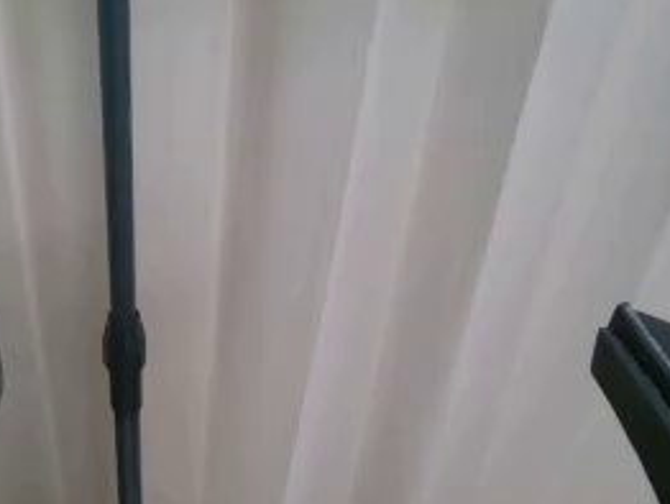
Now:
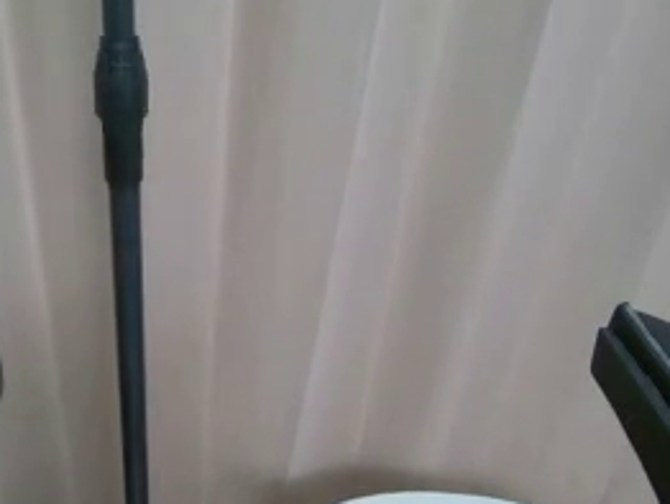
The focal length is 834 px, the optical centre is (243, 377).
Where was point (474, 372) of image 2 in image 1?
[432, 489]
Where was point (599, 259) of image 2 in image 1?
[539, 401]
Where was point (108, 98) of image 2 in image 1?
[114, 366]
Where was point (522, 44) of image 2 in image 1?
[465, 246]
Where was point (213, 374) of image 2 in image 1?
[202, 485]
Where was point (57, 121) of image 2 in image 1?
[66, 294]
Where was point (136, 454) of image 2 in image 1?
out of view
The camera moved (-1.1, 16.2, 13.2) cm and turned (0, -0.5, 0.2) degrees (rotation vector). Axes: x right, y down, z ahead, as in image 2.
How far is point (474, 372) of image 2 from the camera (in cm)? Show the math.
Match in image 1: (432, 489)
Lens distortion: small
Without the rotation = (432, 489) rotated by (0, 0.5, -0.2) degrees = (440, 489)
Parallax in y = 489 - 372 = 117 px
Pixels from centre = 489 - 377 = 112 px
Depth = (focal length * move down - pixels from centre * move ahead) / parallax = (834 * 16.2 - 112 * 13.2) / 117 = (13510.8 - 1478.4) / 117 = 12032.4 / 117 = 102.8 cm
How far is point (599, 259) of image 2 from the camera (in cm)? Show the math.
Match in image 1: (539, 401)
Lens distortion: small
Without the rotation = (539, 401) rotated by (0, 0.5, -0.2) degrees = (547, 400)
Parallax in y = 400 - 259 = 141 px
Pixels from centre = 400 - 377 = 23 px
Depth = (focal length * move down - pixels from centre * move ahead) / parallax = (834 * 16.2 - 23 * 13.2) / 141 = (13510.8 - 303.6) / 141 = 13207.2 / 141 = 93.7 cm
